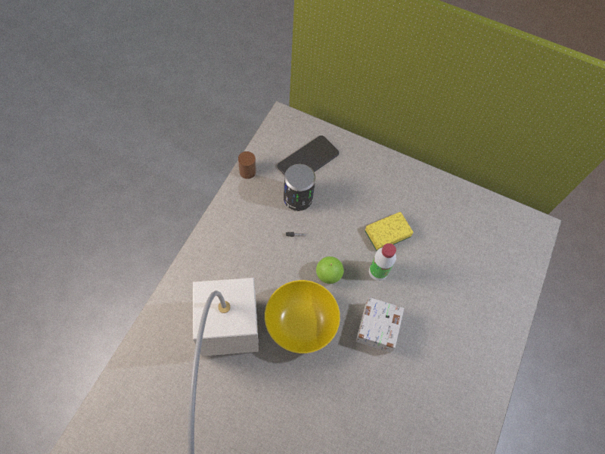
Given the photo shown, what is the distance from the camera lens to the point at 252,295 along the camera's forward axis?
1.083 m

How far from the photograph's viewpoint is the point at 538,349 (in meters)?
2.118

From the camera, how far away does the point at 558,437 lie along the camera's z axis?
197.4 cm

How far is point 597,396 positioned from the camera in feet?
6.723

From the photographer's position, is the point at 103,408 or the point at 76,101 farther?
the point at 76,101

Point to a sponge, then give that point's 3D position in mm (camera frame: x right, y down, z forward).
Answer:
(389, 231), at (211, 10, 1301)

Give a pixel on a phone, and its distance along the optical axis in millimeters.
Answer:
(311, 155), 1408 millimeters

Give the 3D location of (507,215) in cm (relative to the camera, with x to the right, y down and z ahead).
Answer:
(52.6, -3.0, 137.0)

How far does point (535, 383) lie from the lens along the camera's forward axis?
2.058m

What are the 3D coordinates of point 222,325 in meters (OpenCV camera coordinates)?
(-0.157, 0.194, 1.053)

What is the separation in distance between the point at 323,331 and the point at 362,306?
4.50 inches

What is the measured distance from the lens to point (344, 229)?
1.327m

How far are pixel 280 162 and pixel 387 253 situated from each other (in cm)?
40.6

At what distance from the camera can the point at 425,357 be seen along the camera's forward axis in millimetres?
1197

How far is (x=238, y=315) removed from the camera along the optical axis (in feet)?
3.490

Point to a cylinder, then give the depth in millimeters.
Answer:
(246,165), 1320 millimeters

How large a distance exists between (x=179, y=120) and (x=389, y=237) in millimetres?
1542

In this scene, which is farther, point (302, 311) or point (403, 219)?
point (403, 219)

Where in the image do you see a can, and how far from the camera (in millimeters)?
(299, 187), 1246 millimeters

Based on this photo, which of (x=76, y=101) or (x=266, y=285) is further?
(x=76, y=101)

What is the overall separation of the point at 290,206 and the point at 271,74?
4.972 ft
